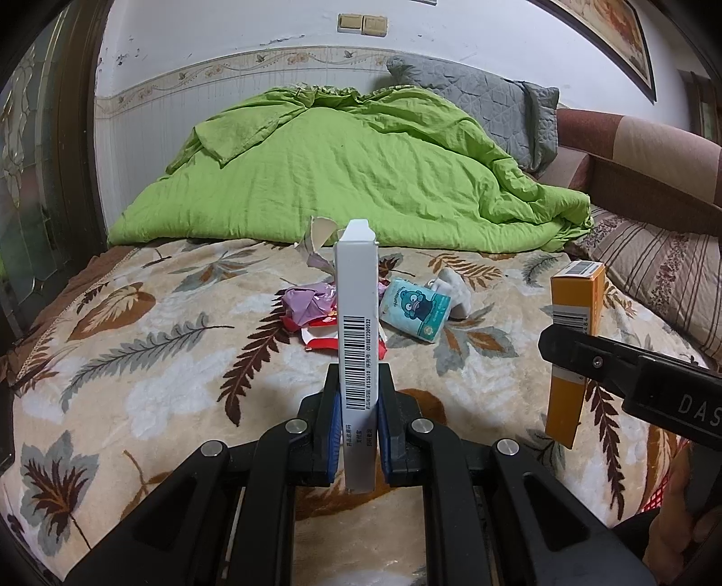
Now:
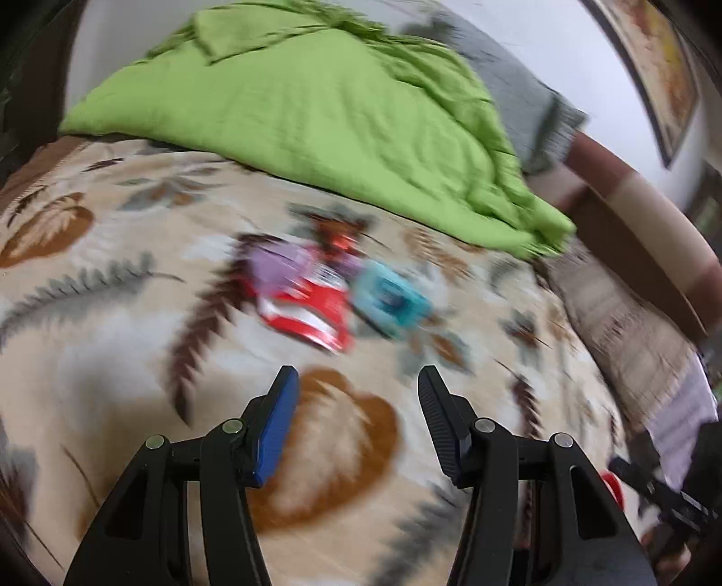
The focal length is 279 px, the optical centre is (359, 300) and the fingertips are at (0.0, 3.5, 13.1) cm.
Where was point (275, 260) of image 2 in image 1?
[306, 295]
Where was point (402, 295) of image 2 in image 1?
[423, 299]
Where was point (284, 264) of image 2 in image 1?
[316, 297]
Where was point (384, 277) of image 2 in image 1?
[404, 289]
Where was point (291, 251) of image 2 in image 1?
[321, 287]
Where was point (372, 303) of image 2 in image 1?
[399, 314]
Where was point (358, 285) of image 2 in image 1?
[385, 303]
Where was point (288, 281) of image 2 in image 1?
[321, 310]
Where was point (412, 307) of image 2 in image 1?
[435, 306]
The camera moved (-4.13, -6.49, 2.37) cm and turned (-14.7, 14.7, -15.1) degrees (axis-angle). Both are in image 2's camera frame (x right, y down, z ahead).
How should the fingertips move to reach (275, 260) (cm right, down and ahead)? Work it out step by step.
In image 1: (306, 295)
Lens distortion: small
Without the rotation = (306, 295) rotated by (14.7, -14.7, 15.1) degrees = (236, 192)
Disparity in y = 192 − 260 = -68 px
Pixels from centre = 192 − 300 = -108 px
Depth = (focal length × move down − pixels from centre × move ahead) / disparity = (279 × (-6.49) − (-108) × 2.37) / (-68) = (-1810.71 − (-255.96)) / (-68) = -1554.75 / (-68) = 22.9 cm
Right of the camera ≈ -7.2 cm
Down from the camera ≈ -3.4 cm
From the fingertips = (right, down, depth) − fingertips = (-7.2, -3.4, 22.9) − (0.0, 3.5, 13.1) = (-7.2, -6.9, 9.8) cm
Between the fingers? no
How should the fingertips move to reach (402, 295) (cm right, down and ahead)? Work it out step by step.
In image 1: (423, 299)
Lens distortion: small
Without the rotation = (423, 299) rotated by (14.7, -14.7, 15.1) degrees = (359, 235)
Disparity in y = 235 − 295 = -60 px
Pixels from centre = 235 − 300 = -65 px
Depth = (focal length × move down − pixels from centre × move ahead) / disparity = (279 × (-6.49) − (-65) × 2.37) / (-60) = (-1810.71 − (-154.05)) / (-60) = -1656.66 / (-60) = 27.6 cm
Right of the camera = (x − centre x) × depth / focal length = (402 − 359) × 27.6 / 279 = 4.3 cm
Down from the camera = (y − centre y) × depth / focal length = (295 − 300) × 27.6 / 279 = -0.5 cm
From the fingertips = (right, down, depth) − fingertips = (4.3, -0.5, 27.6) − (0.0, 3.5, 13.1) = (4.3, -4.0, 14.5) cm
Between the fingers? no
